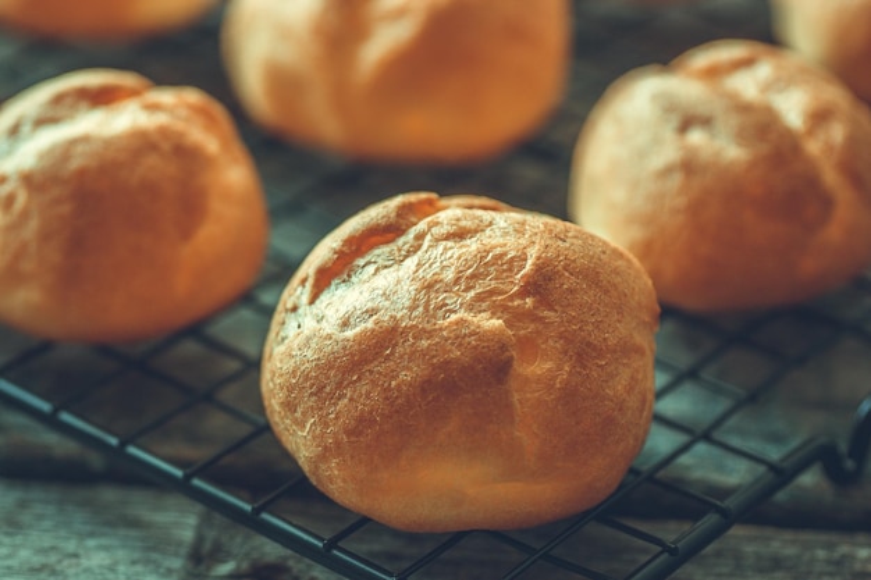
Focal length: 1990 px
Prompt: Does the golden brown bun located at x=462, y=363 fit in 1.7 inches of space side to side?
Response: Nope.

